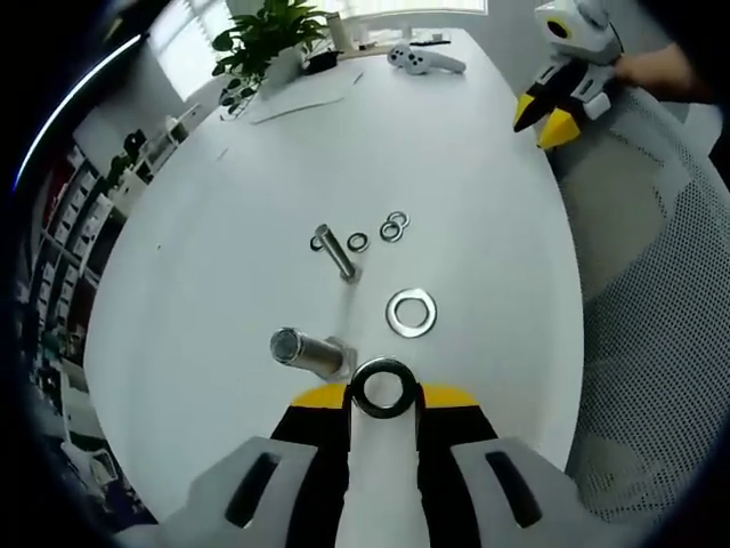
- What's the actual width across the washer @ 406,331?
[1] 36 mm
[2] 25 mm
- [1] 36 mm
